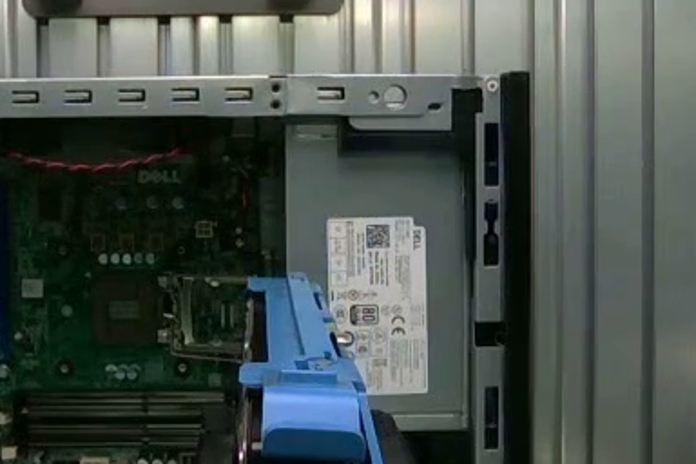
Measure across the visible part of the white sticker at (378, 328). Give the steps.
Physical size ≈ 7.6 cm
Edge pixels: (375, 217), (381, 393)
Size in the image = √((381 − 375)² + (393 − 217)²) = 176 px
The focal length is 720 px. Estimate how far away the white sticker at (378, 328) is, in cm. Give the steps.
Depth = focal length × physical size / size in the image = 720 × 7.6 / 176 = 31.1 cm
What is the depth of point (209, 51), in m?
0.463
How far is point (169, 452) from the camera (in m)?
0.447
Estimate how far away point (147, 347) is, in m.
0.450
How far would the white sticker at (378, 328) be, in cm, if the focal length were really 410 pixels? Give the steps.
Depth = focal length × physical size / size in the image = 410 × 7.6 / 176 = 17.7 cm
